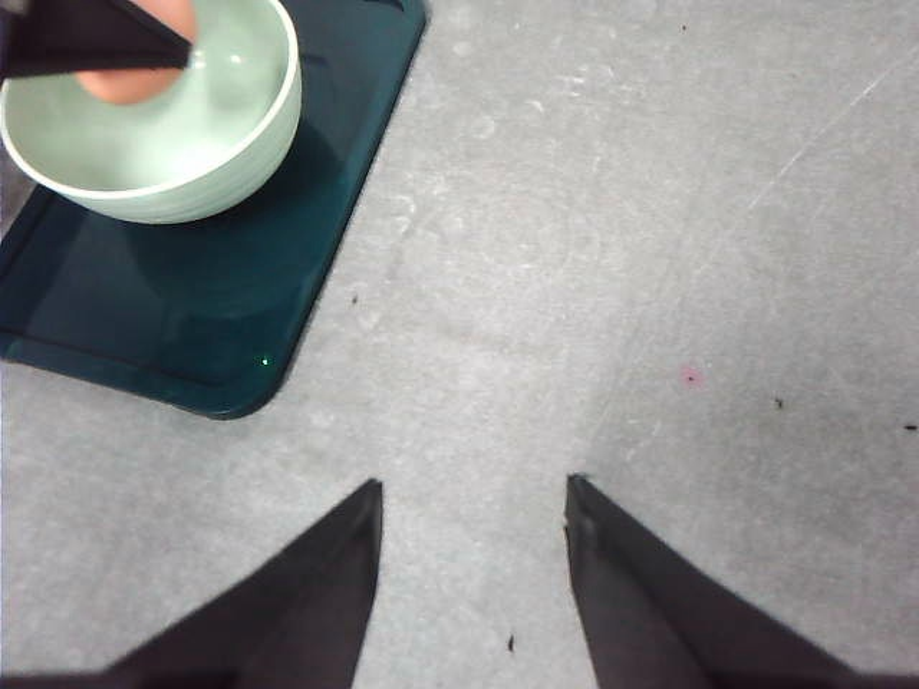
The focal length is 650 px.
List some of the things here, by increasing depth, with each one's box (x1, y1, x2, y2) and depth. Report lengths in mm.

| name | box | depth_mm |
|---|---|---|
| dark green tray | [0, 0, 425, 418] | 308 |
| light green bowl | [0, 0, 303, 224] | 342 |

